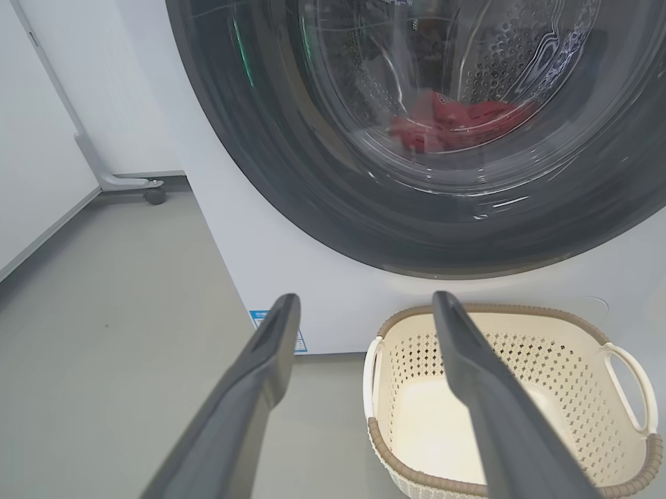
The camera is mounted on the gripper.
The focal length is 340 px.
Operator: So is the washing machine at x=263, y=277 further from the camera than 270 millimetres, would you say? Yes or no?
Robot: yes
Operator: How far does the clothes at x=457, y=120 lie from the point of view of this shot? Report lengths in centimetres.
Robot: 36.4 centimetres
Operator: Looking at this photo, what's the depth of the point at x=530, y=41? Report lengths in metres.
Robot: 0.297 metres
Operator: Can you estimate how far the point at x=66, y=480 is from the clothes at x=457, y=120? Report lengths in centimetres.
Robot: 64.3 centimetres
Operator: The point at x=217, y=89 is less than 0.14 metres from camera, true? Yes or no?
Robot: no
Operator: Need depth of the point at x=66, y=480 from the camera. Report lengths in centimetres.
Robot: 44.3 centimetres
